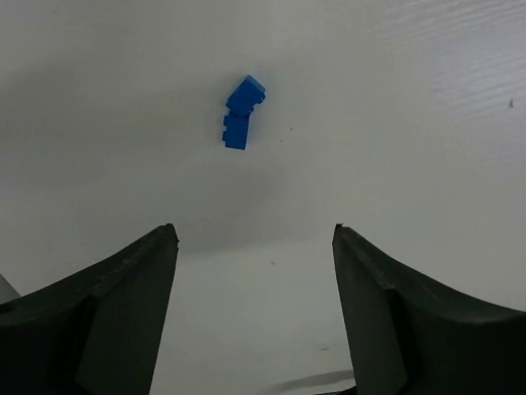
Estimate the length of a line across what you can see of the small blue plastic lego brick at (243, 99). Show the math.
Physical size ≈ 1.8 cm
Edges: (233, 111), (259, 83)
Size in the image = √((259 − 233)² + (111 − 83)²) = 38 px
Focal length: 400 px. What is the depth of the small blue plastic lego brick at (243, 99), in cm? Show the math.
Depth = focal length × physical size / size in the image = 400 × 1.8 / 38 = 18.9 cm
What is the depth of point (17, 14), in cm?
16.7
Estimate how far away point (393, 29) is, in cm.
16.5
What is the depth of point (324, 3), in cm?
16.0
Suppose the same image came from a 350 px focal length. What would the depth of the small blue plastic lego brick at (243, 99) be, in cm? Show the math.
Depth = focal length × physical size / size in the image = 350 × 1.8 / 38 = 16.6 cm
